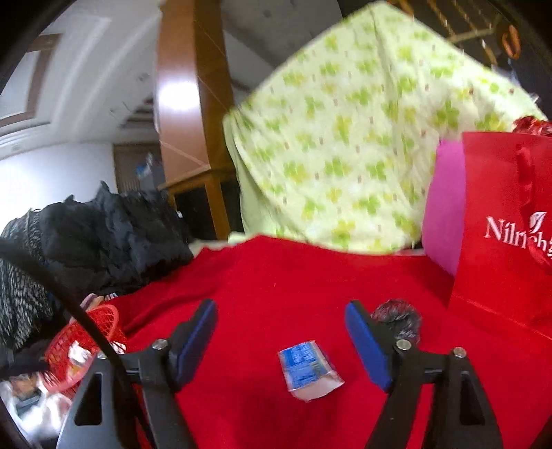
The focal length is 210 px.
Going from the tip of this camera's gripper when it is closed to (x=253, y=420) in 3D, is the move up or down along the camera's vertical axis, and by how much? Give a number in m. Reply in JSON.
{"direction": "down", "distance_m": 0.203}

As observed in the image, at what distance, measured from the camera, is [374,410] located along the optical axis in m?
0.184

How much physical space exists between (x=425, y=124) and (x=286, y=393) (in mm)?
838

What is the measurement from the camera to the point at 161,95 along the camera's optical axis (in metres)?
0.961

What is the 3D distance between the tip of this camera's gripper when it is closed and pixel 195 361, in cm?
6.6

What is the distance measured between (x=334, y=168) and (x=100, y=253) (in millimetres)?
1050

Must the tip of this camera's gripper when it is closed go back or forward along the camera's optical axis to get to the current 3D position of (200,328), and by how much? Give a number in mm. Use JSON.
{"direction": "back", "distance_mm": 40}

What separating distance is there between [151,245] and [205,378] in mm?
470

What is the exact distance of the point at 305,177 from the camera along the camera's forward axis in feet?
3.173

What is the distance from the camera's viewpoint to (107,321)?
31.1 cm

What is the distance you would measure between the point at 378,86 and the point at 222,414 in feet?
4.070

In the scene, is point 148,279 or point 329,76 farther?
point 329,76

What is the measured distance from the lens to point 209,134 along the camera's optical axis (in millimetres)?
981

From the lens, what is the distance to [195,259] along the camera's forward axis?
0.809m

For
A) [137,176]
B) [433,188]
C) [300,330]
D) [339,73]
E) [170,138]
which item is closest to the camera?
[300,330]

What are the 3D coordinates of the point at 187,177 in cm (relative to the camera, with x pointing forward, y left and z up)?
(102.5, 49.3, 35.1)

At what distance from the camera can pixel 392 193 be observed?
2.672ft

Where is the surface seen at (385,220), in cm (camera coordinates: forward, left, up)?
(78.7, -43.4, 9.0)

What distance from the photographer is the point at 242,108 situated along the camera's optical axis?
1.051 m

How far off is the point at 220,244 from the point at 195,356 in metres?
0.925

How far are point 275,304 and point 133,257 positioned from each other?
1.643 ft

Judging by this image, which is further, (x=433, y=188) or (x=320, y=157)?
(x=320, y=157)

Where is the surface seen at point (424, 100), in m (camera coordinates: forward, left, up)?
(0.464, -0.486, 0.477)

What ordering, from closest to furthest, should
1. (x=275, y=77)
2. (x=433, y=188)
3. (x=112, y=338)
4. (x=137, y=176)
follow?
(x=112, y=338)
(x=433, y=188)
(x=275, y=77)
(x=137, y=176)

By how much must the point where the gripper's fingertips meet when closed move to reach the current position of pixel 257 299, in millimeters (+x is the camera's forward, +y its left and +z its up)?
(411, 59, -113)

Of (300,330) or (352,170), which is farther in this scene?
(352,170)

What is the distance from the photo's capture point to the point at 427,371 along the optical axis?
0.056 metres
